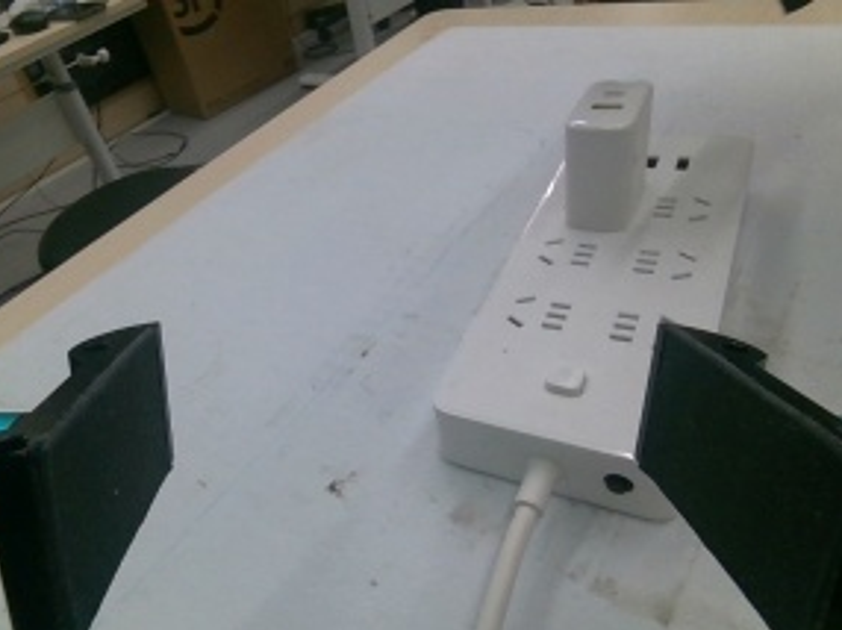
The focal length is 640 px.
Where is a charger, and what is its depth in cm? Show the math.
Position in the image: (607, 157)
Edges: (609, 80), (609, 231)
Size in the image = 231 - 80 = 151 px
Actual size ≈ 6.7 cm
Depth = focal length × actual size / size in the image = 640 × 6.7 / 151 = 28.4 cm
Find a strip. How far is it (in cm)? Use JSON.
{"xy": [607, 322], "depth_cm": 24.4}
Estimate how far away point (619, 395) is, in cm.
21.5
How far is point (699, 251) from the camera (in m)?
0.267
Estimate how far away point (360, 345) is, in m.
0.312
